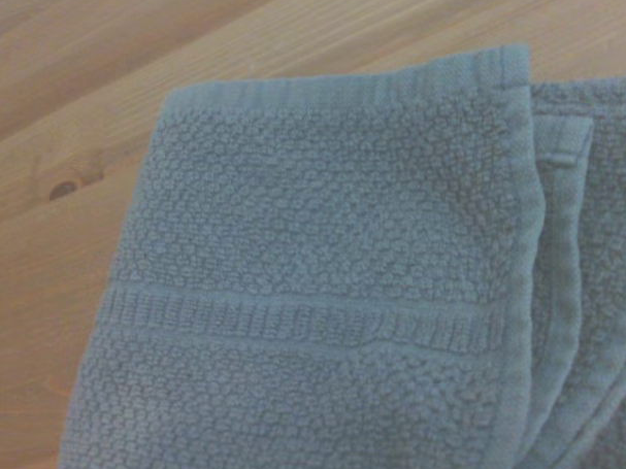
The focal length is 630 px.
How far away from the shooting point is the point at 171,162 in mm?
246

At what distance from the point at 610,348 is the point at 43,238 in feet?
0.875

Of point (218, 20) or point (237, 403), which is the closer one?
point (237, 403)

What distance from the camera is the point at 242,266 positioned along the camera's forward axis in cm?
23.1

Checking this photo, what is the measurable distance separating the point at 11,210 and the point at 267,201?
0.608 feet

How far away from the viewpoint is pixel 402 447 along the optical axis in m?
0.191

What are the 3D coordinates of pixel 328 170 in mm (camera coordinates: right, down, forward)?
(6, -23, 232)

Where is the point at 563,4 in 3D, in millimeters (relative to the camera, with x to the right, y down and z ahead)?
(95, -88, 244)

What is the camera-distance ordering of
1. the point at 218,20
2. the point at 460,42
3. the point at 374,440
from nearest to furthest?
the point at 374,440 → the point at 460,42 → the point at 218,20

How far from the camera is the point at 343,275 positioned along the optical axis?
0.712ft

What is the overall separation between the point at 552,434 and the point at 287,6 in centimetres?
22.4

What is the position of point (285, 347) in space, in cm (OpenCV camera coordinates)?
(-1.0, 3.9, 21.7)

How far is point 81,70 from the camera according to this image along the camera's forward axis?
14.35 inches

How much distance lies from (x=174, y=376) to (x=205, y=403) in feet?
0.051

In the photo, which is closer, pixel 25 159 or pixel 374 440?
pixel 374 440

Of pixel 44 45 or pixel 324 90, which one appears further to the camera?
pixel 44 45

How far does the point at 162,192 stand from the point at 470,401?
13.6 cm

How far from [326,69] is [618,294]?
0.511 ft

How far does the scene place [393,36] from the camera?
274 millimetres

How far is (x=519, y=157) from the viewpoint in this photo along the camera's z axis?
0.204m

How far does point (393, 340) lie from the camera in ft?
0.670

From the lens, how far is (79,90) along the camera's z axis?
0.359 m

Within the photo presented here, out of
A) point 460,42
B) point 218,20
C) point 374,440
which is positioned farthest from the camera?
point 218,20
